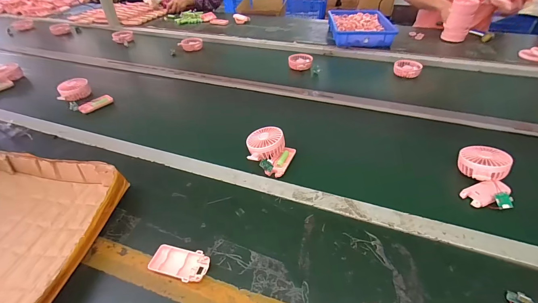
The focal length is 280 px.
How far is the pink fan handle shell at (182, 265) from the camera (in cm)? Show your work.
Opposite edges: (154, 253), (207, 272)
True size ≈ 9.2 cm
Size in the image = √((207 - 154)² + (272 - 253)²) = 56 px
Depth = focal length × true size / size in the image = 280 × 9.2 / 56 = 46.0 cm
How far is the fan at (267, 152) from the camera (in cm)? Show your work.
Opposite edges: (248, 135), (287, 169)
True size ≈ 11.8 cm
Size in the image = √((287 - 248)² + (169 - 135)²) = 52 px
Depth = focal length × true size / size in the image = 280 × 11.8 / 52 = 63.5 cm
